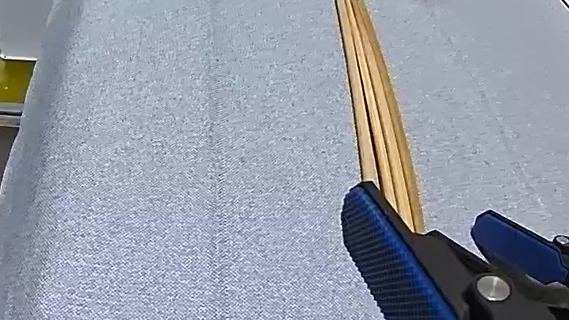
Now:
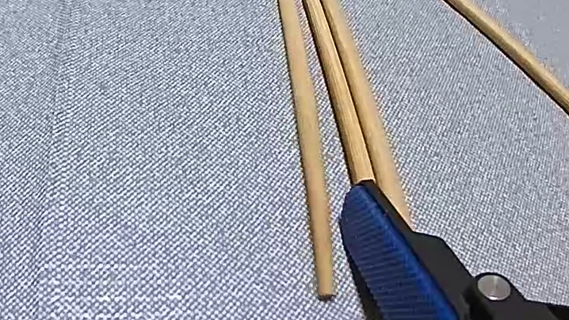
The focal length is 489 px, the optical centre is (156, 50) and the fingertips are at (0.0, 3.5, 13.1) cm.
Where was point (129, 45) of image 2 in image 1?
[255, 133]
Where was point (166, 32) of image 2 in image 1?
[276, 125]
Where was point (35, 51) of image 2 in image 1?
[195, 131]
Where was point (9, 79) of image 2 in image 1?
[180, 148]
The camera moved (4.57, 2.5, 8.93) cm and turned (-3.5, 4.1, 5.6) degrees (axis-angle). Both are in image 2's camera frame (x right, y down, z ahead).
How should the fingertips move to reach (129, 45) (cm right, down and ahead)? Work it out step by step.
Match in image 1: (255, 133)
Lens distortion: small
With the camera's turn undone = (255, 133) rotated by (3.5, -4.1, -5.6) degrees = (224, 94)
Parallax in x = 224 - 129 = 95 px
Pixels from centre = 224 - 156 = 68 px
Depth = (focal length * move right - pixels from centre * move ahead) / parallax = (489 * 4.57 - 68 * 8.93) / 95 = (2234.73 - 607.24) / 95 = 1627.49 / 95 = 17.1 cm
Right of the camera = (x - centre x) * depth / focal length = (129 - 156) * 17.1 / 489 = -0.9 cm
Down from the camera = (y - centre y) * depth / focal length = (45 - 50) * 17.1 / 489 = -0.2 cm
Offset = (right, down, depth) - fingertips = (-0.9, -0.2, 17.1) - (0.0, 3.5, 13.1) = (-0.9, -3.7, 4.0) cm
Would the fingertips close on that exact spot? no
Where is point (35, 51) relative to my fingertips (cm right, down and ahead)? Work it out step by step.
Match in image 1: (195, 131)
Lens distortion: small
With the camera's turn undone = (195, 131) rotated by (3.5, -4.1, -5.6) degrees = (166, 98)
Parallax in x = 166 - 35 = 131 px
Pixels from centre = 166 - 156 = 10 px
Depth = (focal length * move right - pixels from centre * move ahead) / parallax = (489 * 4.57 - 10 * 8.93) / 131 = (2234.73 - 89.3) / 131 = 2145.43 / 131 = 16.4 cm
Right of the camera = (x - centre x) * depth / focal length = (35 - 156) * 16.4 / 489 = -4.1 cm
Down from the camera = (y - centre y) * depth / focal length = (51 - 50) * 16.4 / 489 = 0.0 cm
Offset = (right, down, depth) - fingertips = (-4.1, 0.0, 16.4) - (0.0, 3.5, 13.1) = (-4.1, -3.5, 3.3) cm
Would the fingertips close on that exact spot? no
